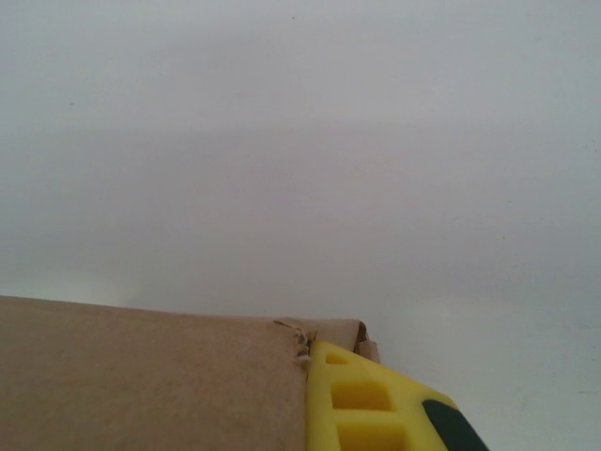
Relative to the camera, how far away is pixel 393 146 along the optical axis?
9.75 inches

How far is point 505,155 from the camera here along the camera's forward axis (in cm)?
23.4

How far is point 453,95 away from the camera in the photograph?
256 millimetres

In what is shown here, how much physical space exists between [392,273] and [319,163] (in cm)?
8.9

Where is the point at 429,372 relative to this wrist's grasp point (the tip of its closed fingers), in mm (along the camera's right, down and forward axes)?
(67, 43, 102)

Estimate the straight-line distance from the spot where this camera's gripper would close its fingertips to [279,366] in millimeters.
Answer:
18

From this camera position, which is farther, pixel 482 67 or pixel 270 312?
pixel 482 67

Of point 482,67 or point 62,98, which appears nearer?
point 482,67

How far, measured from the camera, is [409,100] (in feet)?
0.851

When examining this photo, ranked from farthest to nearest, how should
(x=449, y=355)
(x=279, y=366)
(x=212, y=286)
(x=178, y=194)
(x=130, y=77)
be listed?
(x=130, y=77)
(x=178, y=194)
(x=212, y=286)
(x=449, y=355)
(x=279, y=366)

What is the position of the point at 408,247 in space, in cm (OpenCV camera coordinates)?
(6.4, 1.3, 22.2)

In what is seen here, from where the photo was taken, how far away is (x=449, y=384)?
7.57 inches

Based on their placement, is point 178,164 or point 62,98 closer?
point 178,164

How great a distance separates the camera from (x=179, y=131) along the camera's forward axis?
277 mm

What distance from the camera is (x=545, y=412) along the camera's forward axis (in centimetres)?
18.2

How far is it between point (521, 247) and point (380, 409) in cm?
18.2

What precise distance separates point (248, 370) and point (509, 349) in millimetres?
174

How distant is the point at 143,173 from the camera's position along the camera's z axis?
0.268m

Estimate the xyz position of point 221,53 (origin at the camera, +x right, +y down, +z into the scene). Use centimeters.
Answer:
(-6.7, -14.2, 30.0)

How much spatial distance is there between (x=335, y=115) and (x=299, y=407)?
229 mm

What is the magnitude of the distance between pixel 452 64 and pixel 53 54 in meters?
0.342

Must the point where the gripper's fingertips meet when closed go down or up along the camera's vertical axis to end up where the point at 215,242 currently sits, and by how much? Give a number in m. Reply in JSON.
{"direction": "up", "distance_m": 0.024}

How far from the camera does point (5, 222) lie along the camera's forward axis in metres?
0.269

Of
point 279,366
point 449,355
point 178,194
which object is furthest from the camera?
point 178,194

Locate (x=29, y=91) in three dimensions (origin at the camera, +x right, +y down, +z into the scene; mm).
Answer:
(-237, -116, 316)

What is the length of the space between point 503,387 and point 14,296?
1.008ft

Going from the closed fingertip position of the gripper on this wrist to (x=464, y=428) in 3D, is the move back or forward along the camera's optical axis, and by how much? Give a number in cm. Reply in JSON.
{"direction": "back", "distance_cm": 3.7}
